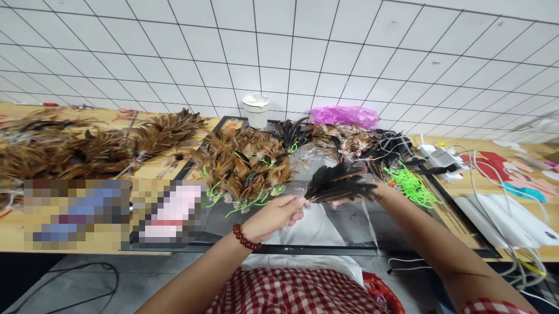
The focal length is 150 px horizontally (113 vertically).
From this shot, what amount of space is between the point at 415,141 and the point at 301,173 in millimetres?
633

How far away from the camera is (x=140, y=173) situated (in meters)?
0.48

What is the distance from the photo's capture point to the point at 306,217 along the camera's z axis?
0.48 meters

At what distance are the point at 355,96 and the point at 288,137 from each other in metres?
0.33

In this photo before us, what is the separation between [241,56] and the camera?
0.45 meters

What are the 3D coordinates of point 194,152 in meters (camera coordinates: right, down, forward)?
(-0.245, -0.019, 0.472)

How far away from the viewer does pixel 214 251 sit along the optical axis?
230 mm

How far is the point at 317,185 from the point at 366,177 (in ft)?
0.90

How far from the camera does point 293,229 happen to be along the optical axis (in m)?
0.48

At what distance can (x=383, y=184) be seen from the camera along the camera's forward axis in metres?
0.29

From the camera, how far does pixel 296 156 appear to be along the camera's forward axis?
523mm

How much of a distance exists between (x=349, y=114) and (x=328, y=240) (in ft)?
1.92

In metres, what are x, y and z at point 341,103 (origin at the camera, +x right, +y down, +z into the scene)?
(0.248, -0.282, 0.560)

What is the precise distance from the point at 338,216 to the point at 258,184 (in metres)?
0.98

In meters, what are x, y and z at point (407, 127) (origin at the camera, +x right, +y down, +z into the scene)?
(0.617, -0.187, 0.650)

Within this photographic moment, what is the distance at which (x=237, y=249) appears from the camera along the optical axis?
229 millimetres

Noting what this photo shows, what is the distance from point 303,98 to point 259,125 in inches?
8.76

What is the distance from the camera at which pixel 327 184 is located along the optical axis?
279 millimetres
